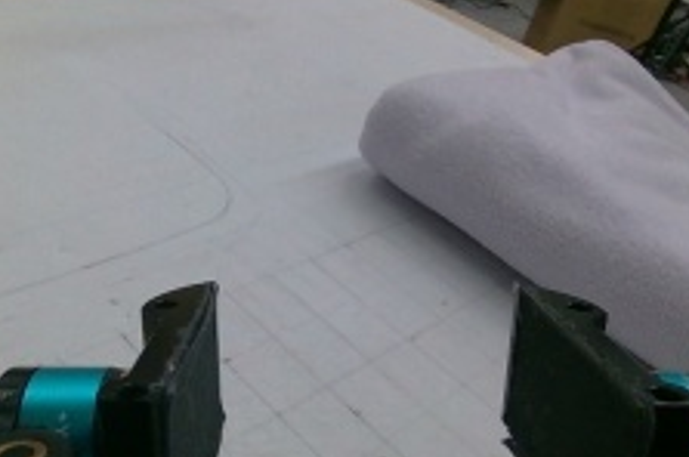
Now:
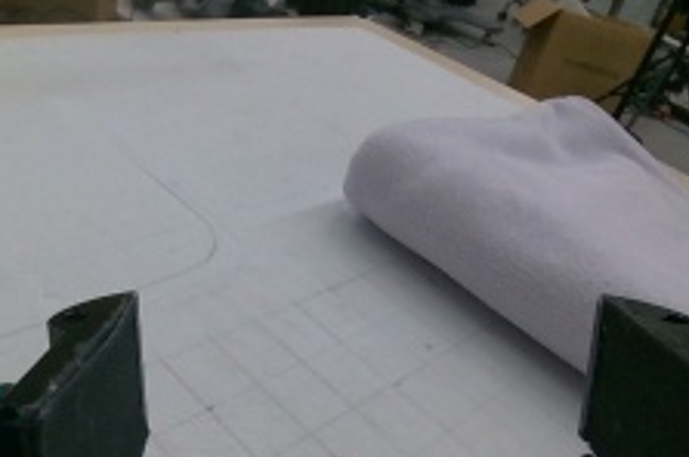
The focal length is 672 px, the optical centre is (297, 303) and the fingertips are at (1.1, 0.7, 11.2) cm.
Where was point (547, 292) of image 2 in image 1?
[568, 251]
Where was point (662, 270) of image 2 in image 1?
[688, 229]
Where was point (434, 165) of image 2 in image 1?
[451, 121]
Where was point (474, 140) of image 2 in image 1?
[493, 95]
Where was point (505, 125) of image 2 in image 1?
[526, 78]
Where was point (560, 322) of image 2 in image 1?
[582, 281]
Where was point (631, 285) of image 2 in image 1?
[658, 245]
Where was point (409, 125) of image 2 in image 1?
[426, 79]
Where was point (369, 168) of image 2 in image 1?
[385, 124]
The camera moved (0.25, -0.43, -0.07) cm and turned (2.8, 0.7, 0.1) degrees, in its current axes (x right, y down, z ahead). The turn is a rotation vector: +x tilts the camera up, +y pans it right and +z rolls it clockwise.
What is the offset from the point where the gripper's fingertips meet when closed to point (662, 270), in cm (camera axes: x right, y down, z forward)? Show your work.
In image 1: (688, 229)
Lens distortion: small, but the parallax is too slight for a reliable depth
Depth ≈ 24.1 cm
Right of the camera = (x - centre x) · depth / focal length = (662 - 297) · 24.1 / 672 = 13.1 cm
Down from the camera = (y - centre y) · depth / focal length = (270 - 303) · 24.1 / 672 = -1.2 cm
From the fingertips = (right, down, depth) - fingertips = (13.1, -1.2, 24.1) - (1.1, 0.7, 11.2) = (12.0, -1.9, 12.9) cm
Between the fingers? no
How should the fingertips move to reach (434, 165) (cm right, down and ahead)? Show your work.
In image 1: (451, 121)
Lens distortion: small
Without the rotation = (451, 121) rotated by (-2.8, -0.7, -0.1) degrees = (440, 156)
Disparity in y = 156 - 165 = -9 px, too small to triangulate
Depth ≈ 26.6 cm
Right of the camera = (x - centre x) · depth / focal length = (434 - 297) · 26.6 / 672 = 5.4 cm
Down from the camera = (y - centre y) · depth / focal length = (165 - 303) · 26.6 / 672 = -5.5 cm
From the fingertips = (right, down, depth) - fingertips = (5.4, -5.5, 26.6) - (1.1, 0.7, 11.2) = (4.3, -6.2, 15.4) cm
Between the fingers? no
